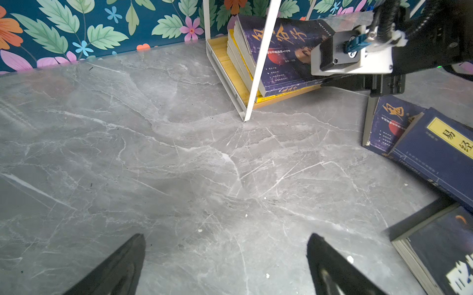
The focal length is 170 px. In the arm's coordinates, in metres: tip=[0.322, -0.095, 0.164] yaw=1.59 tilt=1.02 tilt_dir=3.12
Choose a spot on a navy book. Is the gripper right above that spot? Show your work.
Navy book: pixel (286, 76)
Going straight down, the gripper lands at: (219, 253)
Gap right in the image ~ 0.108 m
Gap up in the image ~ 0.235 m
Image right, in the arm's axes = (cos(yaw), sin(yaw)) = (cos(1.59), sin(1.59)) = (-0.019, 1.000)
Image up, in the arm's axes = (-sin(yaw), cos(yaw)) = (-1.000, -0.019)
Move = gap right * image right + gap up * image up = 0.108 * (-0.019, 1.000) + 0.235 * (-1.000, -0.019) = (-0.237, 0.104) m
Target = tip + move = (0.322, -0.095) + (-0.237, 0.104) = (0.085, 0.009) m
Distance to move = sqrt((-0.237)**2 + 0.104**2) = 0.259 m
Lined up (within 0.02 m)? 0.259 >= 0.02, so no
